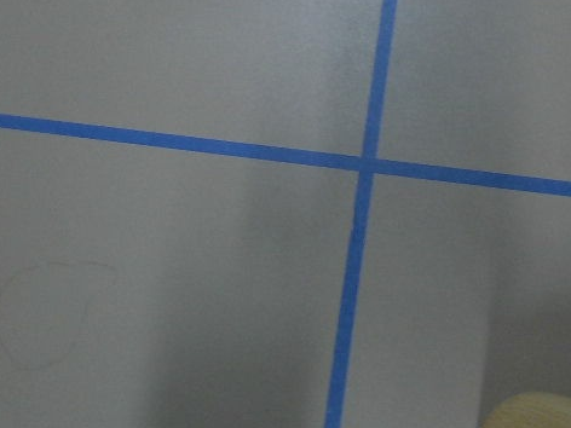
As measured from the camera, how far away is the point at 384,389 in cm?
34.5

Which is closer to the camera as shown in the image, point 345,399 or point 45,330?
point 345,399

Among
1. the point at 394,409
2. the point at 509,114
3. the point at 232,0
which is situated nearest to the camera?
the point at 394,409

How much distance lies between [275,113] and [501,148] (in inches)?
6.04

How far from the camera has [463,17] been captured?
384 millimetres

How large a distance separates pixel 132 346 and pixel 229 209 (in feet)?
0.350

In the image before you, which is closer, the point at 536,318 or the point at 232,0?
the point at 536,318

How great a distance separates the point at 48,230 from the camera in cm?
38.2

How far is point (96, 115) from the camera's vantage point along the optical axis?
0.394 m

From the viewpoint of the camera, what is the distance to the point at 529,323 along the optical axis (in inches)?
13.56

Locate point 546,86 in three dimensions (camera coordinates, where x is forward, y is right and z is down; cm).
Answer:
(37.1, 17.6, -8.6)

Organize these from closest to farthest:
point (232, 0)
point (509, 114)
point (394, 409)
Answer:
point (394, 409), point (509, 114), point (232, 0)

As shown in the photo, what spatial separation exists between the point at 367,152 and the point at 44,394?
26.0 centimetres

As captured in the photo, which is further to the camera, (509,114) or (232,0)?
(232,0)

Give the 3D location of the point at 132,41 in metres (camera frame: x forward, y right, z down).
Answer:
(0.402, -0.110, -0.124)

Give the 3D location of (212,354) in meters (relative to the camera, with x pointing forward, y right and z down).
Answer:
(0.358, -0.046, 0.089)

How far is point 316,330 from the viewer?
0.355m

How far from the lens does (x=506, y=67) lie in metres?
0.375

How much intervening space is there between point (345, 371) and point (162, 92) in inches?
8.87

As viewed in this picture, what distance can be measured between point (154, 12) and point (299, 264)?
0.211 metres

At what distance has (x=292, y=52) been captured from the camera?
0.390 meters

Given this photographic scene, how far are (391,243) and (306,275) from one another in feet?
0.192

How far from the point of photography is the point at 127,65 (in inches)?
15.70
